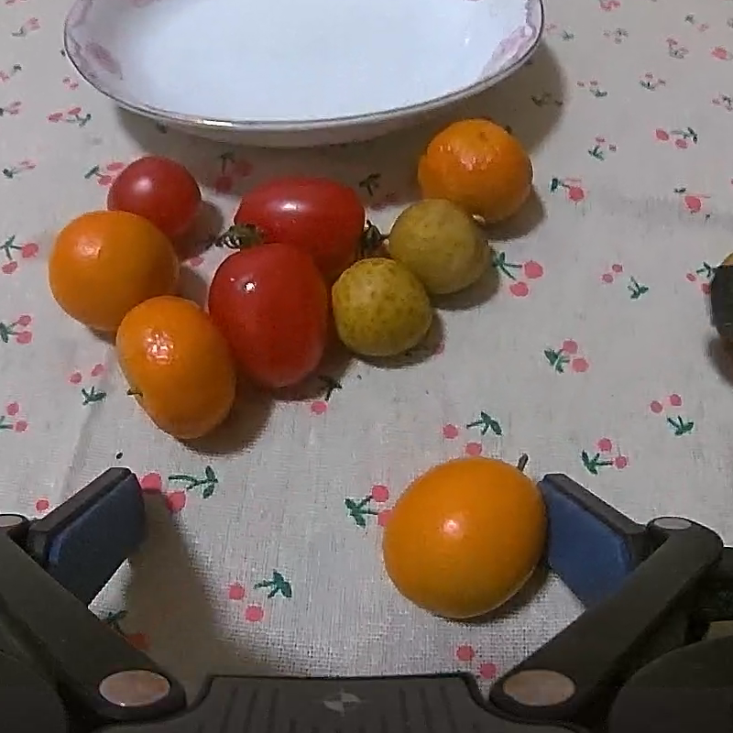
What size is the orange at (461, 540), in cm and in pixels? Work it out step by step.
Physical span ≈ 3.5 cm
Opposite edges: (418, 606), (512, 465)
Apparent span = √((512 − 418)² + (606 − 465)²) = 169 px
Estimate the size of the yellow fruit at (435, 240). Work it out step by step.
Physical span ≈ 2.7 cm
Opposite edges: (404, 211), (477, 279)
Apparent span = √((477 − 404)² + (279 − 211)²) = 100 px
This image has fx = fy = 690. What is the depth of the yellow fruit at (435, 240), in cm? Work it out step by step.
Depth = focal length × physical span / apparent span = 690 × 2.7 / 100 = 18.6 cm
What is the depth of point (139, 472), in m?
0.165
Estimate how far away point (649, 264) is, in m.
0.203
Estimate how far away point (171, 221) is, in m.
0.195
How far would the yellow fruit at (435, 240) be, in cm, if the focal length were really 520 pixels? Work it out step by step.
Depth = focal length × physical span / apparent span = 520 × 2.7 / 100 = 14.0 cm
